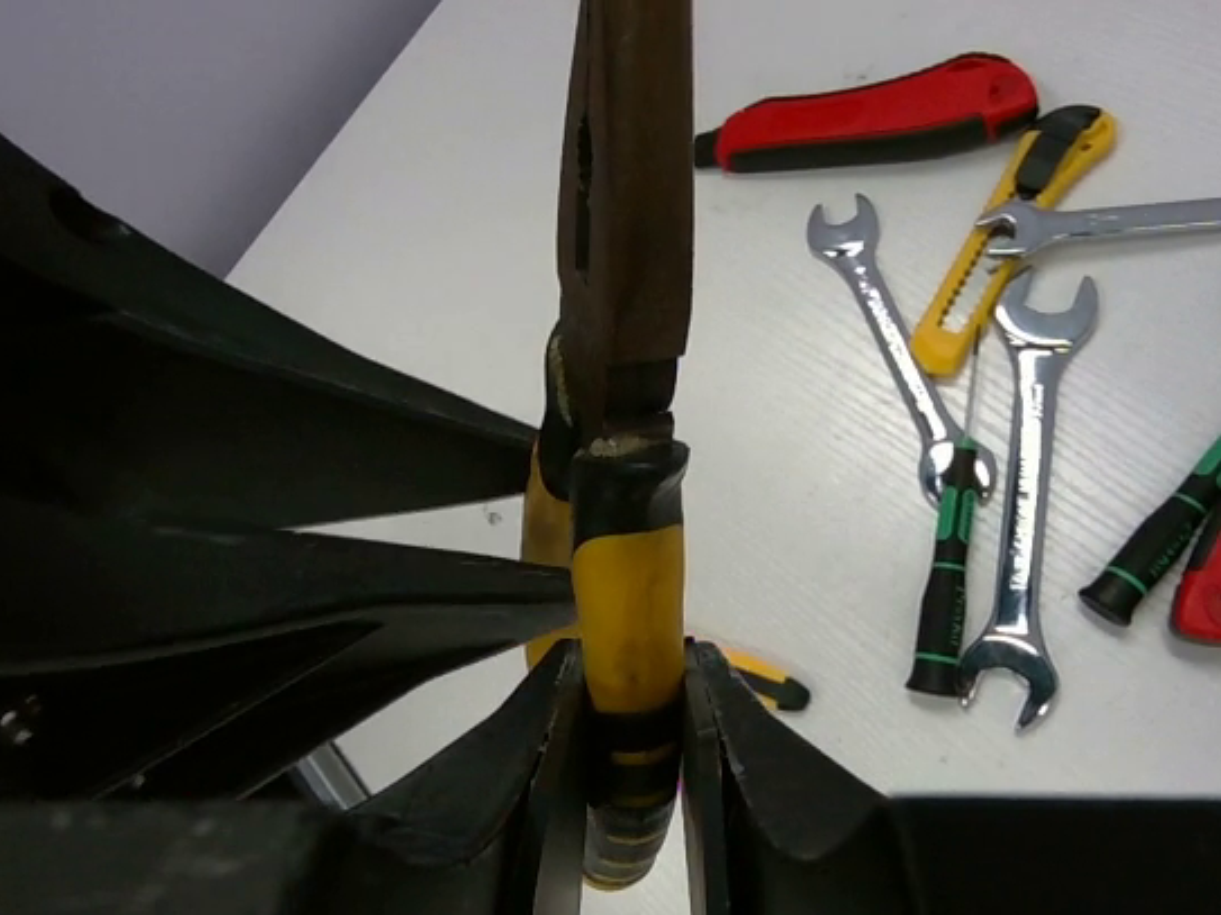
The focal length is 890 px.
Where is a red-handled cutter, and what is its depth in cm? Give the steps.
Position in the image: (952, 106)
Edges: (856, 88), (873, 162)
Size in the image = √((873 - 856)² + (162 - 88)²) = 76 px
Real size ≈ 3.4 cm
Distance = focal length · real size / size in the image = 890 · 3.4 / 76 = 39.8 cm
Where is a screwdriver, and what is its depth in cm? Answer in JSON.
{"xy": [1152, 549], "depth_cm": 30.5}
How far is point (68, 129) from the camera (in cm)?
49.3
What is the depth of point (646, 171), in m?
0.087
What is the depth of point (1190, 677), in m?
0.301
